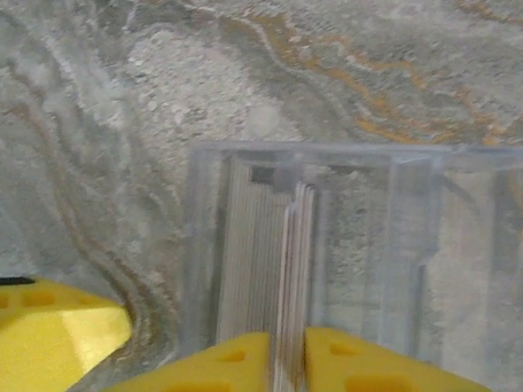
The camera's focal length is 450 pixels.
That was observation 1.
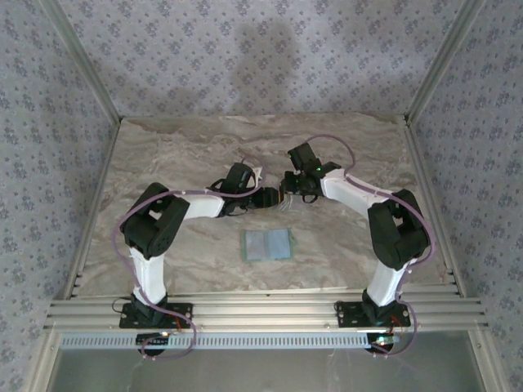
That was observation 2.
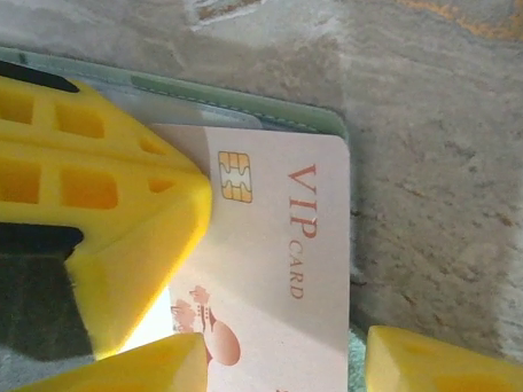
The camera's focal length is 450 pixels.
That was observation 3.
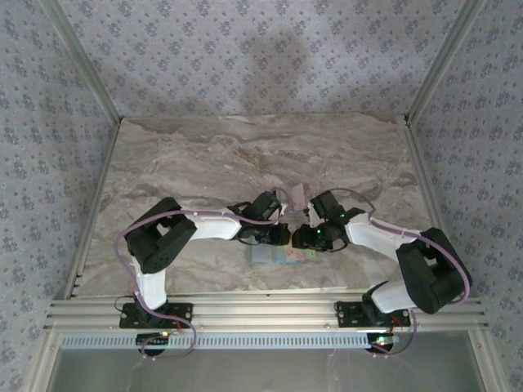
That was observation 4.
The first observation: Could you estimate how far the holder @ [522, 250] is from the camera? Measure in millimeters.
142mm
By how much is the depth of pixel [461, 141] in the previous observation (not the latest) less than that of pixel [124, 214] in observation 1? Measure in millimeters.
109mm
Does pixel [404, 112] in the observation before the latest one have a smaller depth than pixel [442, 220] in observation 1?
Yep
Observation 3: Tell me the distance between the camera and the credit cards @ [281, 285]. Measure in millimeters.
106mm
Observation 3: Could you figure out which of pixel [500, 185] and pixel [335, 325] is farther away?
Pixel [335, 325]
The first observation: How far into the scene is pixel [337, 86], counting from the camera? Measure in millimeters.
160mm
